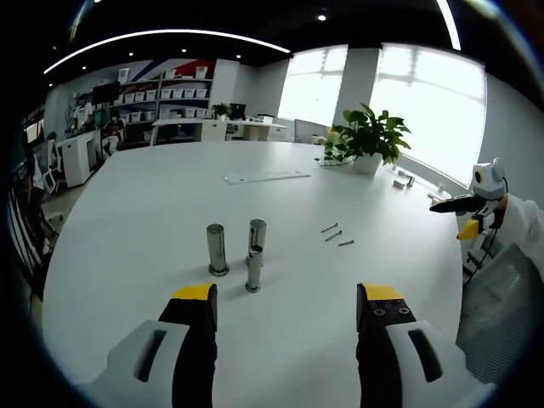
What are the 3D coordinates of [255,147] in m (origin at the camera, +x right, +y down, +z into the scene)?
(-0.145, -0.314, 0.897)

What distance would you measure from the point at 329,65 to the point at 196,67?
3.634 metres

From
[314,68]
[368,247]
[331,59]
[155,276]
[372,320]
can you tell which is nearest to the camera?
[372,320]

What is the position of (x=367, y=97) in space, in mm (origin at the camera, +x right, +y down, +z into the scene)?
(1274, -1663, 2122)

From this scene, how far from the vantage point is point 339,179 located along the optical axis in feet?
2.120

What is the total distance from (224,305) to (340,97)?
320.5 cm

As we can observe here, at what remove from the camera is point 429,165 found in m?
1.691

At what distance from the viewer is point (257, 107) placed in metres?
4.591

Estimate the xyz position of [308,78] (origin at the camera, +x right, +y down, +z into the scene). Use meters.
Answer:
(0.525, -2.717, 3.057)

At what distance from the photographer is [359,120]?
2.546 feet

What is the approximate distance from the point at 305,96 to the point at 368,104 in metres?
1.542

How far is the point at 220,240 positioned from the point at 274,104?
182.55 inches

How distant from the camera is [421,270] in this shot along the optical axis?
0.844 feet

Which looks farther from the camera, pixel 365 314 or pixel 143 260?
pixel 143 260

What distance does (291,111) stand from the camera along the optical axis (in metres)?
3.623

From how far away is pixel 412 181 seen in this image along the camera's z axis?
2.916ft

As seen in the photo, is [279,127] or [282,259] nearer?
[282,259]

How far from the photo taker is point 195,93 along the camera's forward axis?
3767 millimetres

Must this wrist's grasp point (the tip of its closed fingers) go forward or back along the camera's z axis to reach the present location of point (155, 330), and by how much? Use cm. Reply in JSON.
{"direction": "back", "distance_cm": 6.8}

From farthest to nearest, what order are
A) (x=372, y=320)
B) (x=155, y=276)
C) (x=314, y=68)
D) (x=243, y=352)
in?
(x=314, y=68) → (x=155, y=276) → (x=243, y=352) → (x=372, y=320)

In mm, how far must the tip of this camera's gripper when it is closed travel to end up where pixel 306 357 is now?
89

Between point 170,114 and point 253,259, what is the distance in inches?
204.36

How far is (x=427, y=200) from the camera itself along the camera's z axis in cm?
74.7

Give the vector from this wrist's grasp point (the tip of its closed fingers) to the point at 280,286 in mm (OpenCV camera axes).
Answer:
(-7, 38, 90)

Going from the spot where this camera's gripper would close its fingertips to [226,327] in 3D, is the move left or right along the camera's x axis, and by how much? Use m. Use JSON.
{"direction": "left", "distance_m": 0.060}

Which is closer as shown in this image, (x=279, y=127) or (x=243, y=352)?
(x=243, y=352)

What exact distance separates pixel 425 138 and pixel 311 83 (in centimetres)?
248.1
